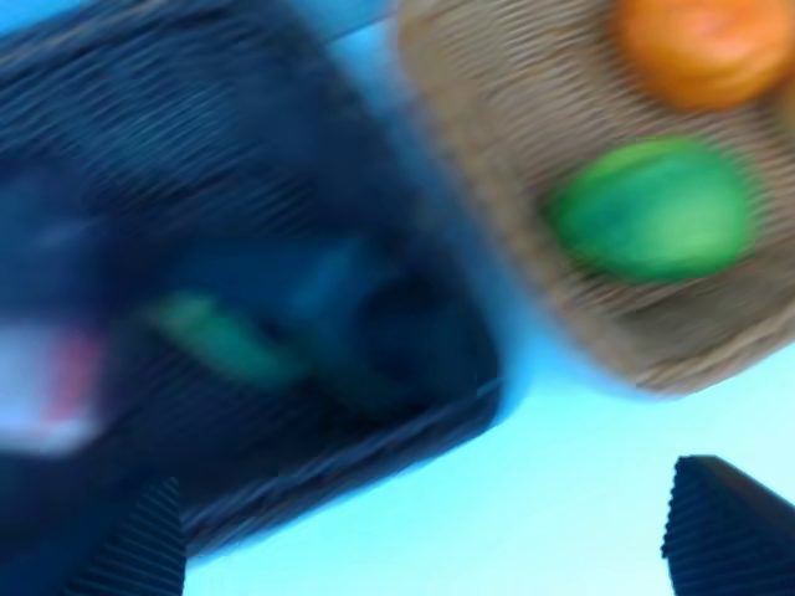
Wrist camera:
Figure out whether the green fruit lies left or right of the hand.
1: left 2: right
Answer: 2
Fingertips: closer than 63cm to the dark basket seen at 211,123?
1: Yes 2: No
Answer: 1
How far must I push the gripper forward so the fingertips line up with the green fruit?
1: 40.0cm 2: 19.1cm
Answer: 2
